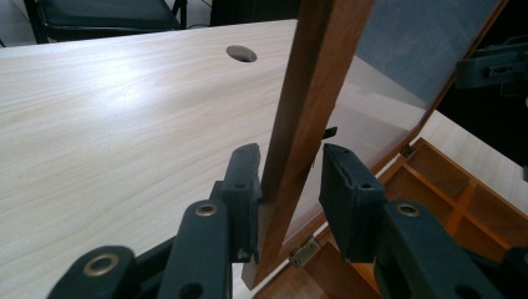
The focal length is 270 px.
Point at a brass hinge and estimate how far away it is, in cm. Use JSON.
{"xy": [303, 253], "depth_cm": 16.8}
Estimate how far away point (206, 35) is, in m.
0.429
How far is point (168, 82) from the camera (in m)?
0.323
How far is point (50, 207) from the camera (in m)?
0.192
